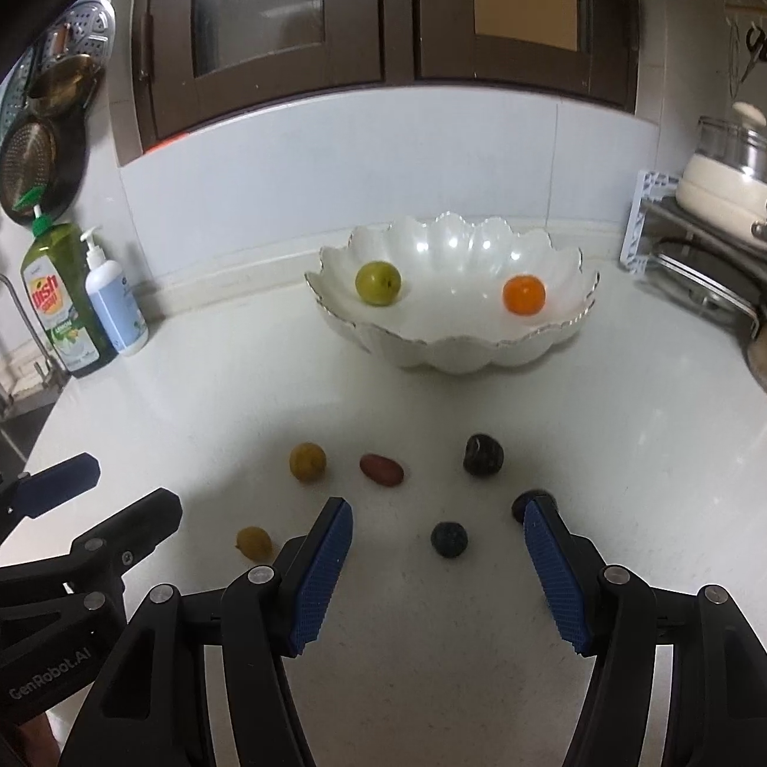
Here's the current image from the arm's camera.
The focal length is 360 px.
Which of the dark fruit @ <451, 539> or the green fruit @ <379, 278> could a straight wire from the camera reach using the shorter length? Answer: The dark fruit
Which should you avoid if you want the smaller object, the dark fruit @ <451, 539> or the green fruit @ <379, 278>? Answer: The green fruit
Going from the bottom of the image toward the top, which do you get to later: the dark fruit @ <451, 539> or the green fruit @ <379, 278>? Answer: The green fruit
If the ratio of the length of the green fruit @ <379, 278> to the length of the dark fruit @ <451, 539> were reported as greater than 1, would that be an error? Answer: No
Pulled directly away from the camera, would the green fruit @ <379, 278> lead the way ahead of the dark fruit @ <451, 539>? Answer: Yes
